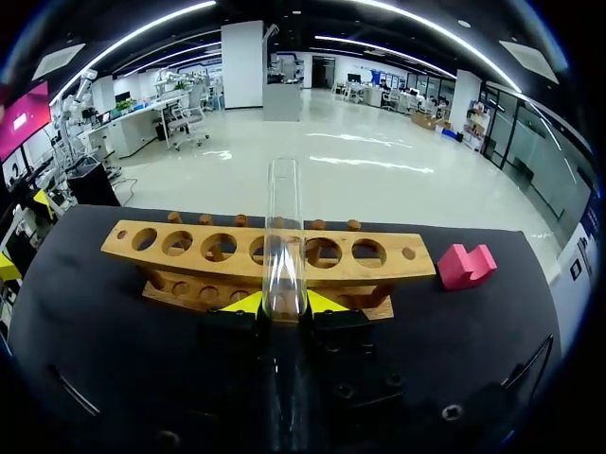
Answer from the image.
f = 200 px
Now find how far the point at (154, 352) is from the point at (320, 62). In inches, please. 276.7 in
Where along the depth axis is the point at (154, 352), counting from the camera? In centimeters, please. 11.6 cm
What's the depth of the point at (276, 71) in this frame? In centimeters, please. 414.3 cm
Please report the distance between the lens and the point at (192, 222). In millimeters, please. 240 mm
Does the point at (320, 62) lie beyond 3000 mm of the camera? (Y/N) Y
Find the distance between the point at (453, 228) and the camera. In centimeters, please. 25.0 cm
